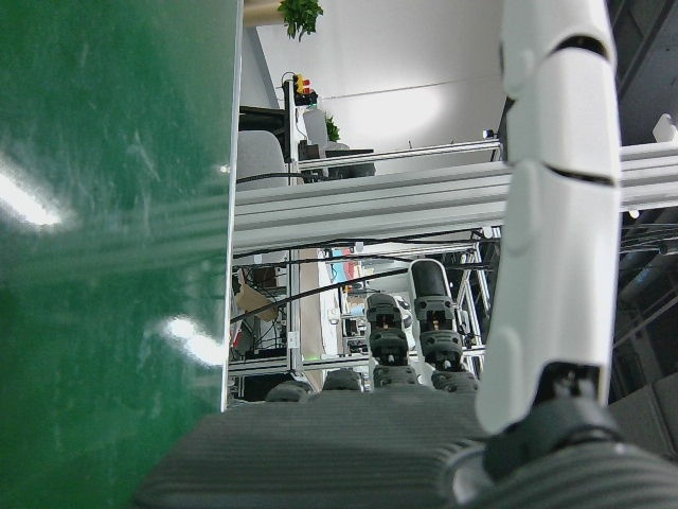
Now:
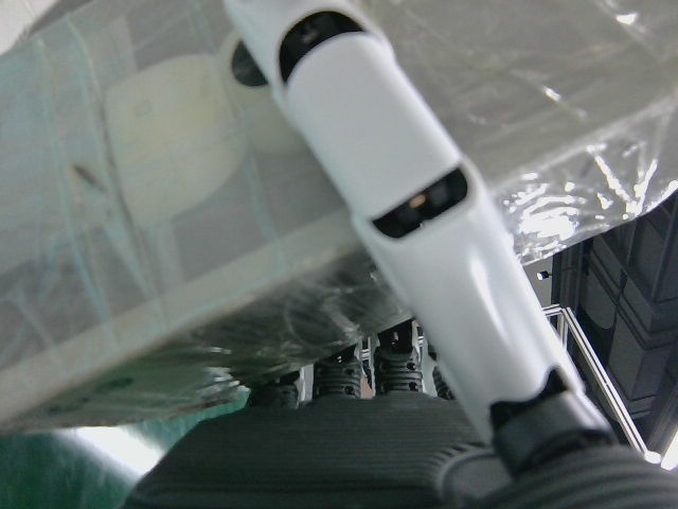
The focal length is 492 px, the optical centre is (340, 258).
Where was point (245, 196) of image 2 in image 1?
out of view
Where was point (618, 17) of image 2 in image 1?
out of view
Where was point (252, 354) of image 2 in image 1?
out of view
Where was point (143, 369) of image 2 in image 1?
out of view
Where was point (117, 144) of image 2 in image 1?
out of view
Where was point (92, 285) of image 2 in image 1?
out of view
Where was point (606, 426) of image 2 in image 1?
on the gripper
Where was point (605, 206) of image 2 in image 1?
out of view
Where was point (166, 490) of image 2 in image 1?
on the gripper
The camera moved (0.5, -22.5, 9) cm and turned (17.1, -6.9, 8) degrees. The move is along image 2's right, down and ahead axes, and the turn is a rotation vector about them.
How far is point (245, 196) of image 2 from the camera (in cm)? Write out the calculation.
In image 1: out of view, so can't triangulate
Estimated depth ≈ 10.1 cm
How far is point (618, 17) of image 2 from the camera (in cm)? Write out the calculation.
In image 1: out of view, so can't triangulate
Estimated depth ≈ 10.1 cm
